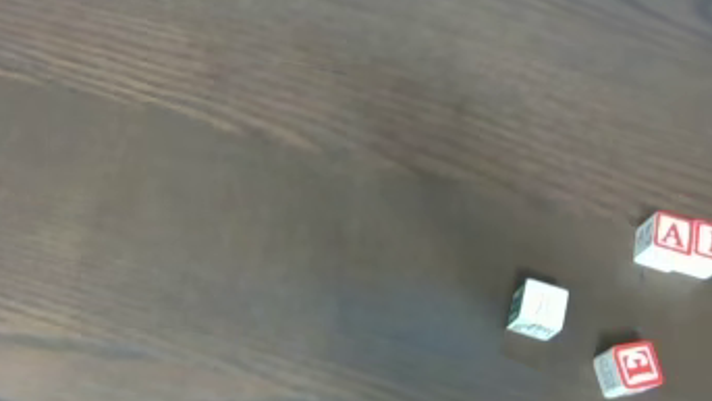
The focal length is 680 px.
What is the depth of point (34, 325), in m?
0.44
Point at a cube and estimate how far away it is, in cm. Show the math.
Position in the image: (538, 312)
Opposite edges: (530, 334), (547, 283)
Size in the image = √((547 − 530)² + (334 − 283)²) = 54 px
Real size ≈ 3.7 cm
Depth = focal length × real size ÷ size in the image = 680 × 3.7 ÷ 54 = 46.6 cm
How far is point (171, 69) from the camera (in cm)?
51.9
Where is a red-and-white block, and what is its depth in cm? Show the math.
Position in the image: (681, 242)
Opposite edges: (679, 270), (690, 219)
Size in the image = √((690 − 679)² + (270 − 219)²) = 52 px
Real size ≈ 3.7 cm
Depth = focal length × real size ÷ size in the image = 680 × 3.7 ÷ 52 = 48.4 cm
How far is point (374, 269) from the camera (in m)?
0.48
